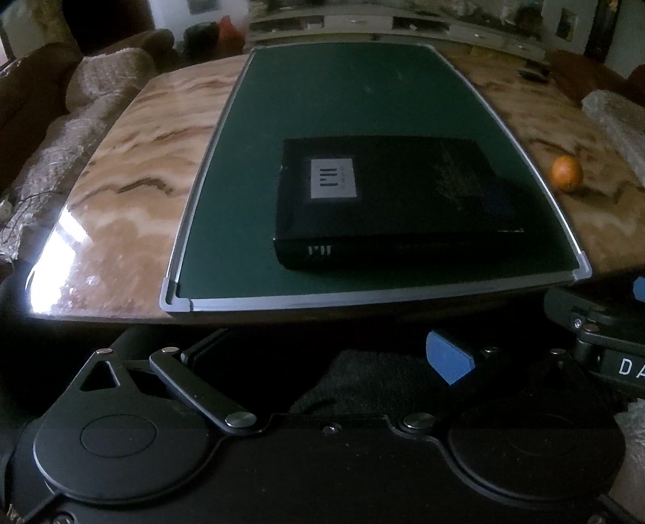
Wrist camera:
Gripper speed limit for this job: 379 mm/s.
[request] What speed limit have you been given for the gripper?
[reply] 379 mm/s.
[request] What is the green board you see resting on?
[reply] The green board is resting on the glossy, marble-patterned table.
[request] Say the depth of the orange near column 566, row 172. In cm, please. Round it. Tell me briefly.
[reply] It's about 38 centimetres away.
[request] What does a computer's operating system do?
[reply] It manages the computer's hardware and lets other programs run on it.
[request] Estimate, in the real 3D scene, the distance from the dark green board near column 343, row 101 to the orange near column 566, row 172. In cm, please. Round it. Tell me briefly.
[reply] Somewhere around 43 centimetres.
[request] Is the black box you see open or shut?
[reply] The black box is shut.
[request] Could you estimate how far the dark green board near column 343, row 101 is from the camera, in cm? Round it. Tell me briefly.
[reply] Estimated at 52 centimetres.
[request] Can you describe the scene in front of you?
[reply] I'm looking across a glossy, brown marble-patterned table in what looks like a living room. A green board with a silver frame lies on it, with a black box on top and an orange fruit off to the right. Brown seats partly covered in clear wrapping stand on either side, and a low white cabinet is at the back.
